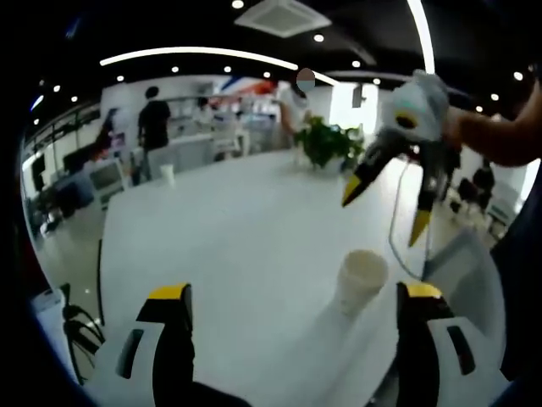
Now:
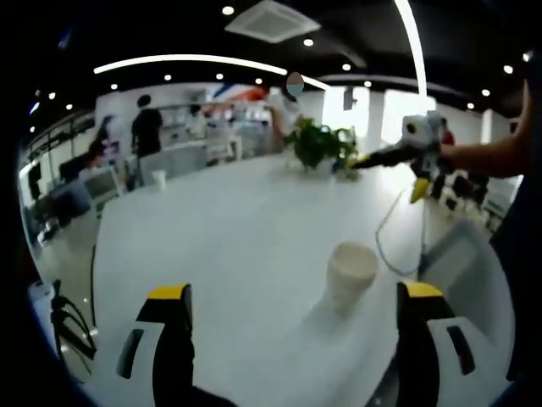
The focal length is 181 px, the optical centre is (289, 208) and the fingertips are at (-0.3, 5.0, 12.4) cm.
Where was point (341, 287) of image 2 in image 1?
[350, 293]
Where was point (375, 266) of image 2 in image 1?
[384, 275]
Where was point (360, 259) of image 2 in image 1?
[370, 268]
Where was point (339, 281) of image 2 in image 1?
[348, 287]
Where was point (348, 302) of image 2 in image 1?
[356, 307]
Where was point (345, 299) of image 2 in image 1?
[353, 304]
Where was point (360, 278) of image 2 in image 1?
[369, 286]
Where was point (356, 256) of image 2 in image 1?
[366, 264]
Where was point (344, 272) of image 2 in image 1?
[354, 279]
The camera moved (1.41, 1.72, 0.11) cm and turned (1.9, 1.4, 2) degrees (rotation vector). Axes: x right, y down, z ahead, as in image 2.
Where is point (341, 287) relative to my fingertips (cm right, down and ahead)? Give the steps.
In image 1: (350, 293)
Lens distortion: too large to triangulate
Depth ≈ 21.7 cm
Right of the camera ≈ 7.0 cm
Down from the camera ≈ 10.4 cm
Offset = (right, down, depth) - fingertips = (7.0, 10.4, 21.7) - (-0.3, 5.0, 12.4) = (7.3, 5.4, 9.3) cm
Would closing now pinch that exact spot? no
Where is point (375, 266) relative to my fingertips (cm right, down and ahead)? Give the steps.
In image 1: (384, 275)
Lens distortion: too large to triangulate
Depth ≈ 21.5 cm
Right of the camera ≈ 11.7 cm
Down from the camera ≈ 7.8 cm
Offset = (right, down, depth) - fingertips = (11.7, 7.8, 21.5) - (-0.3, 5.0, 12.4) = (12.0, 2.8, 9.1) cm
Would closing now pinch that exact spot? no
